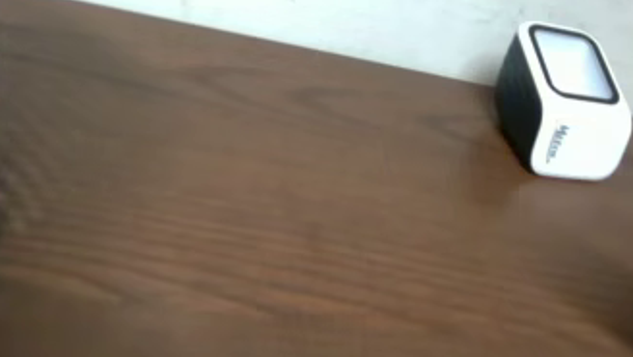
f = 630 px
Check whether the distance from the camera to pixel <398, 49> is below 38 centimeters. (yes/no) Answer: no
Need depth of pixel <149, 163> from the camera. [cm] Reply in plain English. Answer: Close to 40.5 centimeters.
Now find how far pixel <149, 163> is from pixel <112, 197>. [cm] Reply in plain English. Answer: About 4.1 centimeters.
I'm checking: pixel <467, 220> further than 76 centimeters from the camera? (yes/no) Answer: no
